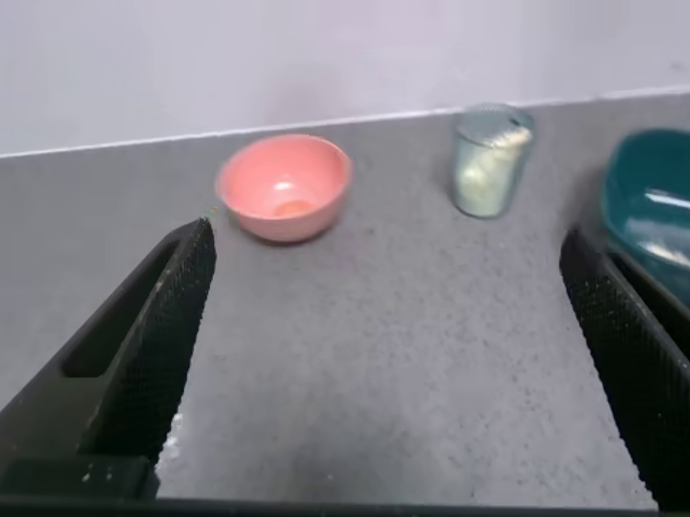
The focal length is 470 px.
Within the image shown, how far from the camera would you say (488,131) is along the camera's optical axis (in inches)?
20.50

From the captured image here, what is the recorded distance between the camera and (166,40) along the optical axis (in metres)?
0.616

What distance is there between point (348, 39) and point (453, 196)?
258 mm

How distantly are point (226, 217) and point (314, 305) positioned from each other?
0.609ft

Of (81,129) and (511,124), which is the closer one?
(511,124)

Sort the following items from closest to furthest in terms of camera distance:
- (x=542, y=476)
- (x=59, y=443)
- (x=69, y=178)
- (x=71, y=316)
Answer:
1. (x=59, y=443)
2. (x=542, y=476)
3. (x=71, y=316)
4. (x=69, y=178)

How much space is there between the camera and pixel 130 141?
0.725 m

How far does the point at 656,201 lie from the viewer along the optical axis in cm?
53.0

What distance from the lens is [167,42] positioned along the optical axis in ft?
2.025

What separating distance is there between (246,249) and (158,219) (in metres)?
0.140

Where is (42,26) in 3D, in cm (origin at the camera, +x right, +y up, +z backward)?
(-39.3, 30.2, -59.7)

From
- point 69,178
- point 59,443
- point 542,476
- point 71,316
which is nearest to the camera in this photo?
point 59,443

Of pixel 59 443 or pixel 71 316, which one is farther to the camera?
pixel 71 316

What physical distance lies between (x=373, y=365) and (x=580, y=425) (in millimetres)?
183

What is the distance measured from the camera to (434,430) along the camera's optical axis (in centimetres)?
39.6

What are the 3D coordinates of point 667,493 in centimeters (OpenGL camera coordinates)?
(5.6, -4.1, -8.0)

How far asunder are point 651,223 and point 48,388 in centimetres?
60.1

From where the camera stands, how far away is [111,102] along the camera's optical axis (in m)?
0.676

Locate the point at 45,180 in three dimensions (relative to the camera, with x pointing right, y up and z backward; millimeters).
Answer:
(-441, 115, -679)

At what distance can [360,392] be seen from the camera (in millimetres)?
424

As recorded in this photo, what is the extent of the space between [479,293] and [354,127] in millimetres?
340

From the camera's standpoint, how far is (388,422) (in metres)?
0.404

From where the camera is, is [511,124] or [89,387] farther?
[511,124]
